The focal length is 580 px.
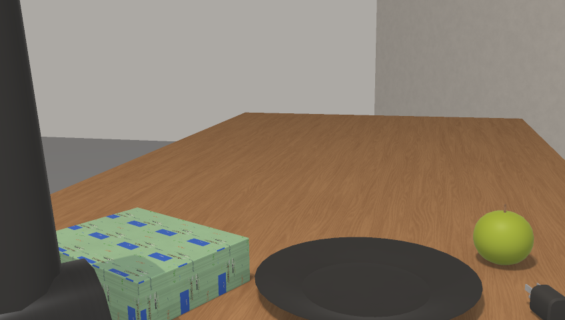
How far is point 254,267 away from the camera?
70.5 centimetres

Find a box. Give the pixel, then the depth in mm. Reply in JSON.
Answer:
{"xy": [156, 262], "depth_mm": 586}

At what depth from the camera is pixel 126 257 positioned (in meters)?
0.60

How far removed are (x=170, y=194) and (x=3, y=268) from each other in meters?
0.75

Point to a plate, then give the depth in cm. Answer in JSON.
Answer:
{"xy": [368, 281], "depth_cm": 65.3}

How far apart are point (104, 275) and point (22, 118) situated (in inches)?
11.65

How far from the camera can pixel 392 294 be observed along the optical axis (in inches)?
24.39

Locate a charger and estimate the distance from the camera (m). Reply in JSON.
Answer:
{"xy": [546, 302], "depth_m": 0.553}

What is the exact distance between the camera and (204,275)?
0.61 meters

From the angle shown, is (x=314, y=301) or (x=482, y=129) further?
(x=482, y=129)

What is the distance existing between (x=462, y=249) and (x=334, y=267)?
183 millimetres

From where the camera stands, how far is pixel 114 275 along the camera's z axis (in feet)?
1.84

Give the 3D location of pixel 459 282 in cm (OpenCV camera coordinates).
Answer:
(19.1, 13.2, 62.5)

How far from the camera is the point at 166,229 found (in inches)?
26.98

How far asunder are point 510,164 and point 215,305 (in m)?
0.86

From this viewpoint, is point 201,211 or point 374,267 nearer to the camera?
point 374,267

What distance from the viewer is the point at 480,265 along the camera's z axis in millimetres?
705

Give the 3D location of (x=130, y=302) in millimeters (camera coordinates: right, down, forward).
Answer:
(-144, 135, 551)

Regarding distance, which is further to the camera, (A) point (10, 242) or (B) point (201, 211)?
(B) point (201, 211)

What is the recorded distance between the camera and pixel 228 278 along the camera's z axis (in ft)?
2.09
